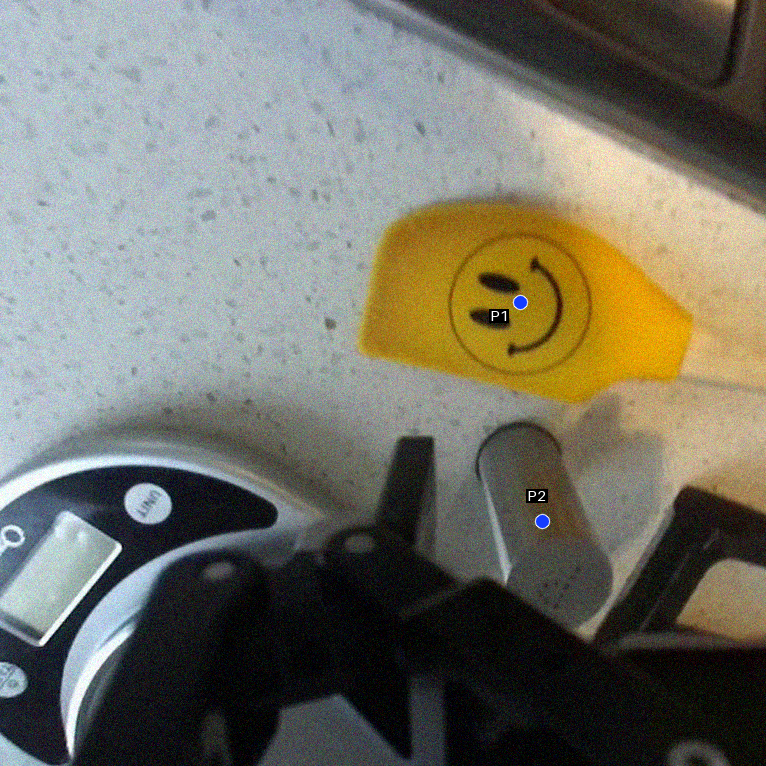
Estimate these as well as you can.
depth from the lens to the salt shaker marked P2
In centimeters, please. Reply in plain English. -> Close to 23.5 centimetres.
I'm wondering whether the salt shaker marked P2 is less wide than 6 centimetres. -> Yes.
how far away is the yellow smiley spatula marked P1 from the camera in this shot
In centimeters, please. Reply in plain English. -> The yellow smiley spatula marked P1 sits about 26.9 centimetres away.
